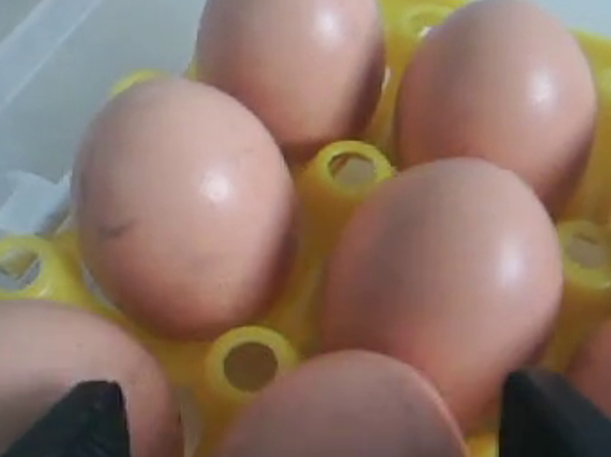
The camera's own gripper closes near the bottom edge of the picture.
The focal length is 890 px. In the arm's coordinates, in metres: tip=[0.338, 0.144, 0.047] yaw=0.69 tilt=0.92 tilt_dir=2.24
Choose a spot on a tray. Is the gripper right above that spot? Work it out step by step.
Tray: pixel (250, 363)
Where the gripper would land: (312, 444)
Gap right in the picture: about -0.008 m
Gap up in the picture: about 0.021 m
Picture right, in the arm's axes = (cos(yaw), sin(yaw)) = (cos(0.69), sin(0.69)) = (0.771, 0.637)
Picture up, in the arm's axes = (-sin(yaw), cos(yaw)) = (-0.637, 0.771)
Move = gap right * picture right + gap up * picture up = -0.008 * (0.771, 0.637) + 0.021 * (-0.637, 0.771) = (-0.020, 0.011) m
Goal = tip + move = (0.338, 0.144) + (-0.020, 0.011) = (0.318, 0.155) m
Length of the move = sqrt((-0.020)^2 + 0.011^2) = 0.023 m
Lined up (within 0.02 m)? 0.023 >= 0.02, so no
